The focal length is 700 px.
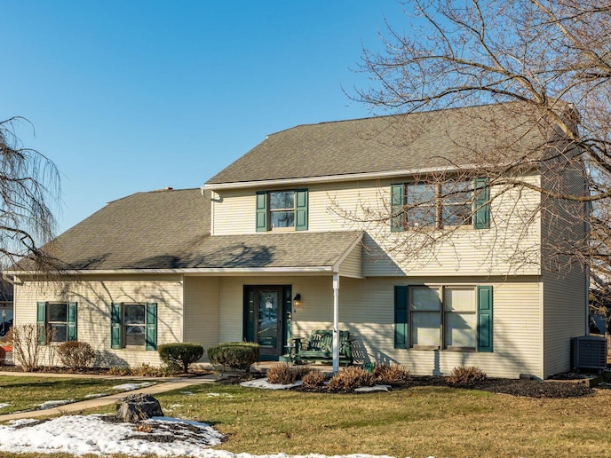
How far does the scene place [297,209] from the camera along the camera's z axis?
1911 centimetres

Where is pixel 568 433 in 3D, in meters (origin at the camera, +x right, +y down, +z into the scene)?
(3.84, 2.99, 10.05)

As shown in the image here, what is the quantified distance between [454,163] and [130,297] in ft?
35.3

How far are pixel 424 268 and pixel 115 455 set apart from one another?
416 inches

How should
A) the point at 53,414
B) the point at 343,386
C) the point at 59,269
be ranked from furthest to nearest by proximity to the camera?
the point at 59,269
the point at 343,386
the point at 53,414

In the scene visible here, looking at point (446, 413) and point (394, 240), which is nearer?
point (446, 413)

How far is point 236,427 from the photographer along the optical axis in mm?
10269

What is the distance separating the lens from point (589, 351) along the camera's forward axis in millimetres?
18745

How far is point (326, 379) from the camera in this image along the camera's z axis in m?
16.0

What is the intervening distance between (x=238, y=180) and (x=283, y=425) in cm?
1025

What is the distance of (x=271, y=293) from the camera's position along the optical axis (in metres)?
19.5

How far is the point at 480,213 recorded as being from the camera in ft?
55.3

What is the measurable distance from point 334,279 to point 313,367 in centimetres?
268

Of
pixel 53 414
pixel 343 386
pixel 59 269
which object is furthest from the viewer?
pixel 59 269

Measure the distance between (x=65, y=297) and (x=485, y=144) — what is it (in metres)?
12.9

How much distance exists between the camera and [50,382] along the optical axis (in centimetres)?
1700

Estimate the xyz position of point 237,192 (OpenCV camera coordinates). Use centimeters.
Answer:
(-196, -106, 2010)

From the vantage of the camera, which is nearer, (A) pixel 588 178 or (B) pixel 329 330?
(A) pixel 588 178

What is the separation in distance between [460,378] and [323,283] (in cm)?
458

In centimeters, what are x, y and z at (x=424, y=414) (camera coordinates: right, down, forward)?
(204, 319, 1187)

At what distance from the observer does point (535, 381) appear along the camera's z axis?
15900mm

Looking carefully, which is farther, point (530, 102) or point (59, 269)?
point (59, 269)

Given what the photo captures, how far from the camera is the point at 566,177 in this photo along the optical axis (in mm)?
18369
